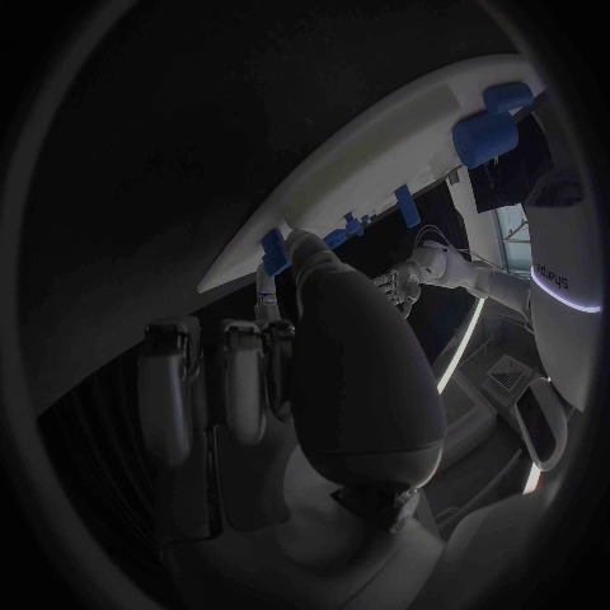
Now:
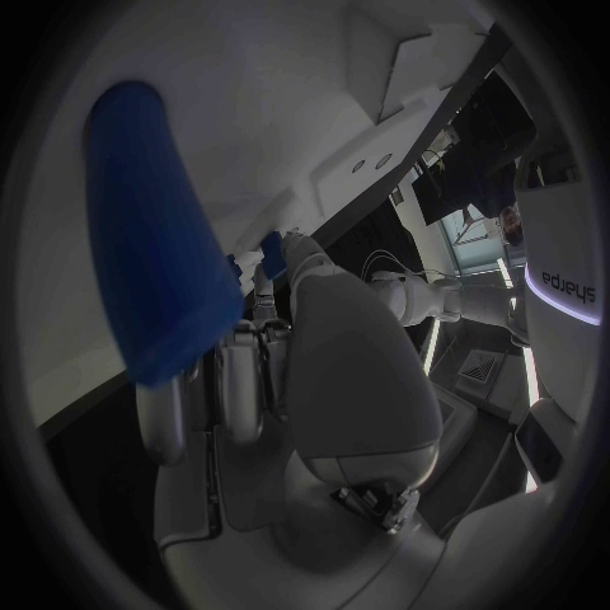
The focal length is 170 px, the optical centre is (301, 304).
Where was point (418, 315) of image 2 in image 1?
[453, 281]
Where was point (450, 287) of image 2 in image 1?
[484, 269]
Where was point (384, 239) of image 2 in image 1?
[435, 217]
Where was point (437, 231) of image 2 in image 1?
[491, 223]
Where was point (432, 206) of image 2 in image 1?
[484, 196]
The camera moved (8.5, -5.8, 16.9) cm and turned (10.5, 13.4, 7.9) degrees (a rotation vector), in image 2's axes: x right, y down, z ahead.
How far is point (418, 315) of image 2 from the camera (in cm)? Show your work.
Same point in image 1: (453, 281)
Lens distortion: too large to triangulate
Estimated depth ≈ 39.3 cm
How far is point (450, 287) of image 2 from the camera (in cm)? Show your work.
Same point in image 1: (484, 269)
Lens distortion: too large to triangulate
Estimated depth ≈ 40.8 cm
